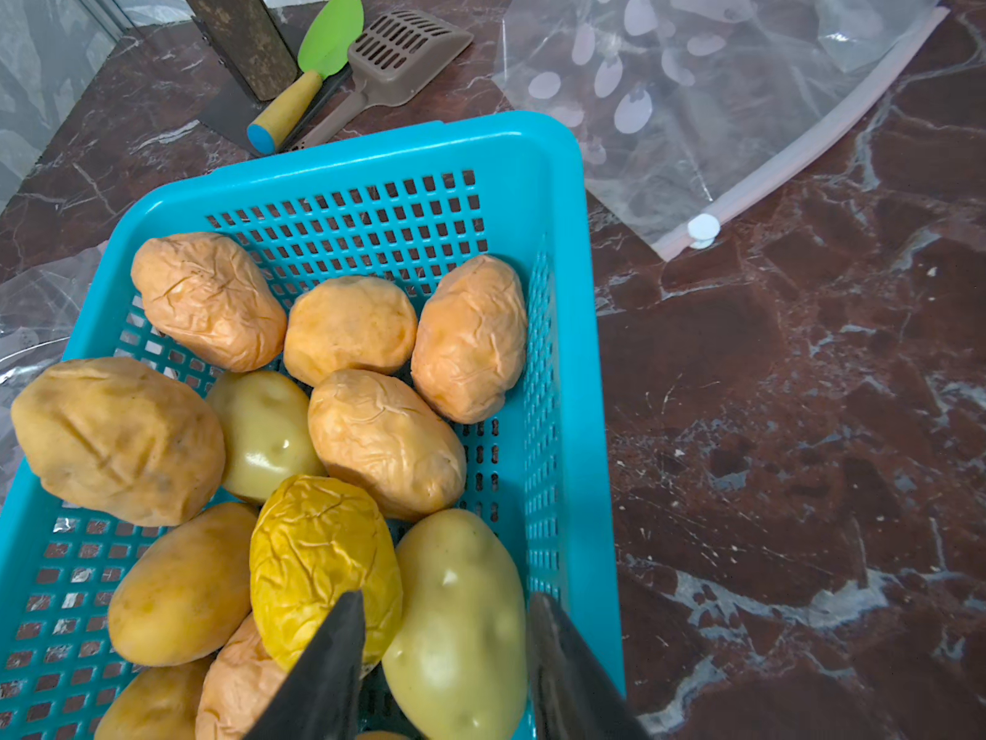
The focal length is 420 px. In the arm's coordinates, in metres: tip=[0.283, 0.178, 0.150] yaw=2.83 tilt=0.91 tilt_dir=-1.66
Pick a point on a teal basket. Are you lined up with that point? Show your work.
Teal basket: pixel (392, 204)
Where the gripper would land if lowered straight down: (504, 591)
Offset right in the image ≈ -0.048 m
Offset up in the image ≈ 0.181 m
Image right, in the arm's axes = (cos(yaw), sin(yaw)) = (cos(2.83), sin(2.83)) = (-0.952, 0.307)
Image up, in the arm's axes = (-sin(yaw), cos(yaw)) = (-0.307, -0.952)
Move = offset right × image right + offset up × image up = -0.048 × (-0.952, 0.307) + 0.181 × (-0.307, -0.952) = (-0.010, -0.187) m
New position = tip + move = (0.283, 0.178) + (-0.010, -0.187) = (0.273, -0.009) m
Distance to move = √((-0.010)² + (-0.187)²) = 0.187 m
Lined up (within 0.02 m)? 0.187 ≥ 0.02, so no
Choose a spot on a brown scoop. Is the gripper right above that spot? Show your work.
Brown scoop: pixel (408, 44)
Where the gripper would land if lowered straight down: (504, 591)
Offset right in the image ≈ -0.066 m
Offset up in the image ≈ 0.407 m
Image right, in the arm's axes = (cos(yaw), sin(yaw)) = (cos(2.83), sin(2.83)) = (-0.952, 0.307)
Image up, in the arm's axes = (-sin(yaw), cos(yaw)) = (-0.307, -0.952)
Move = offset right × image right + offset up × image up = -0.066 × (-0.952, 0.307) + 0.407 × (-0.307, -0.952) = (-0.062, -0.408) m
New position = tip + move = (0.283, 0.178) + (-0.062, -0.408) = (0.221, -0.230) m
Distance to move = √((-0.062)² + (-0.408)²) = 0.413 m
Lined up (within 0.02 m)? 0.413 ≥ 0.02, so no
